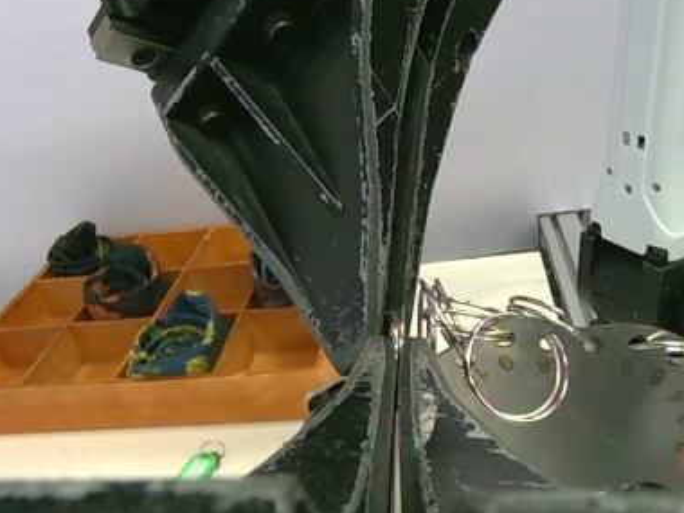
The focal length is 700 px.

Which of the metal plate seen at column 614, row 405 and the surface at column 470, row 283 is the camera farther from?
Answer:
The surface at column 470, row 283.
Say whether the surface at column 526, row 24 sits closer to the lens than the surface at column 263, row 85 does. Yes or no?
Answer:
No.
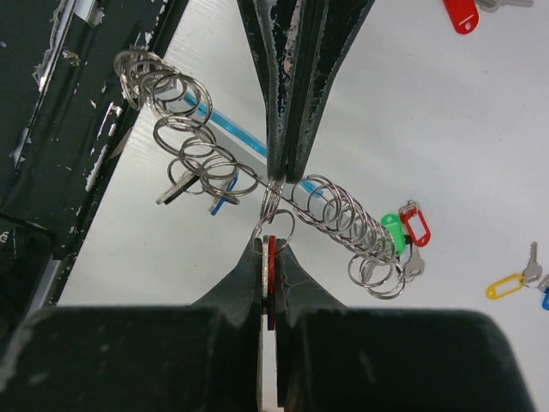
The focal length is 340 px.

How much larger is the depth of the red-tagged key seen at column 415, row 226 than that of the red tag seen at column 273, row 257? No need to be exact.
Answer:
0.24 m.
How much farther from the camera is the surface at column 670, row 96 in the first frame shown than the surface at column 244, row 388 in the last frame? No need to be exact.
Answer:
0.30 m.
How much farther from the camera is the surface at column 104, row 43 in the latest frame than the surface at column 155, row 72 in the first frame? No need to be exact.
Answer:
0.09 m.
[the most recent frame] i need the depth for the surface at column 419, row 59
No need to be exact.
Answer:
0.31 m.
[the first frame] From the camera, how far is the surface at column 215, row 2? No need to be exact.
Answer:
0.16 m.
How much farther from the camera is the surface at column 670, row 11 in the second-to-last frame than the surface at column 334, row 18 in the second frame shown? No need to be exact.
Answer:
0.25 m.
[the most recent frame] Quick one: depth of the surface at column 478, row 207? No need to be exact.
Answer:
0.37 m.
